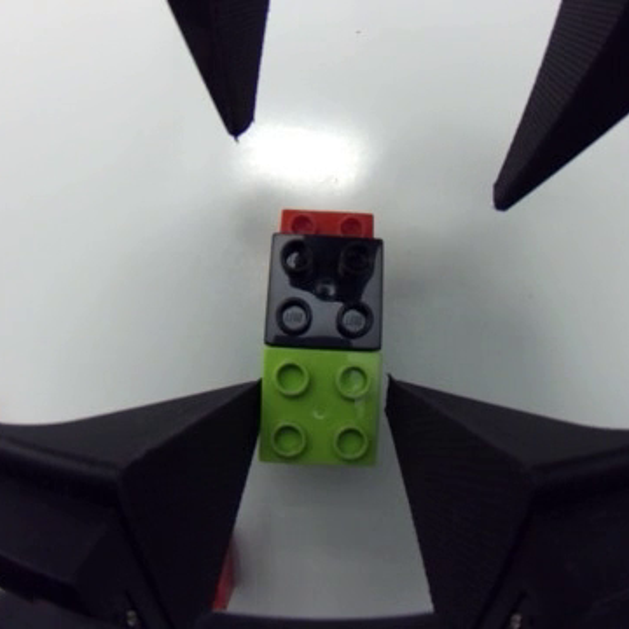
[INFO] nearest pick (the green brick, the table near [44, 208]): The green brick
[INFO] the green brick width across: 2.8 cm
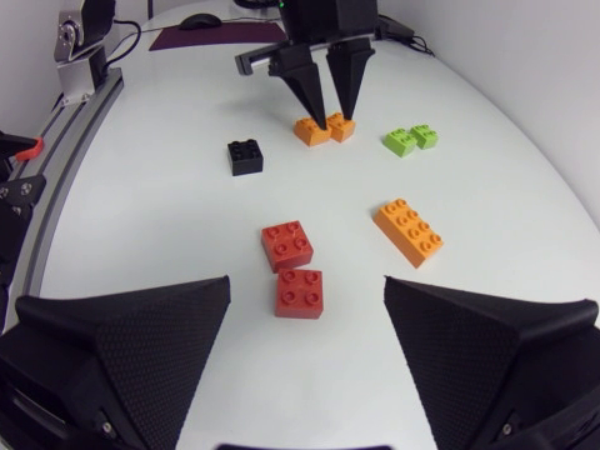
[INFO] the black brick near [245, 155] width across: 3.1 cm
